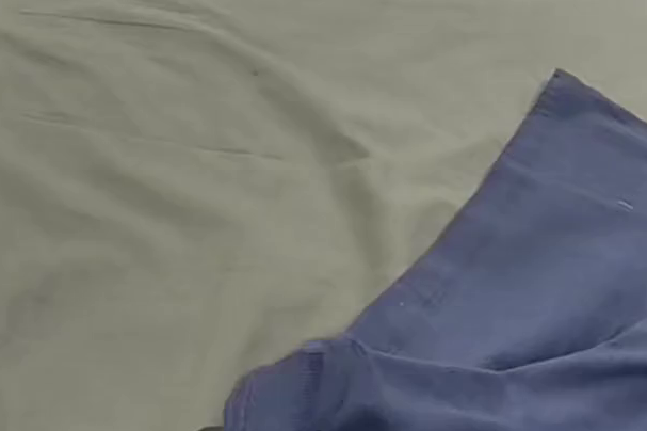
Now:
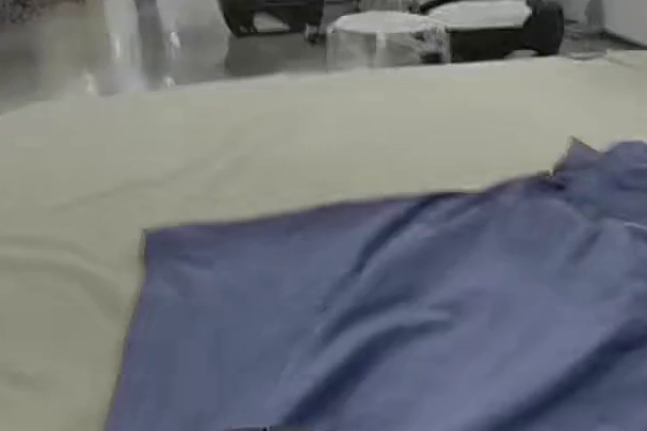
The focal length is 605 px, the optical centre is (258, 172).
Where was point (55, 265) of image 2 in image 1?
[189, 41]
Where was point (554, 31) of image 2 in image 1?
out of view
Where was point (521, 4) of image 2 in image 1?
out of view
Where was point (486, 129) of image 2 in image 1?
out of view
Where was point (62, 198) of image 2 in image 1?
out of view
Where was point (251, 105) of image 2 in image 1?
out of view
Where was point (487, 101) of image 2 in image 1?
out of view
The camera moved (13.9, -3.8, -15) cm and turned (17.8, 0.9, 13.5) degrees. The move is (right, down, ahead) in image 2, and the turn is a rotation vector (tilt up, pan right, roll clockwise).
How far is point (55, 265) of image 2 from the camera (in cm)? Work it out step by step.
Match in image 1: (189, 41)
Lens distortion: too large to triangulate
Estimated depth ≈ 56.7 cm
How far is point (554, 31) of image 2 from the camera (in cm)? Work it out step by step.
Match in image 1: out of view, so can't triangulate
Estimated depth ≈ 261.8 cm
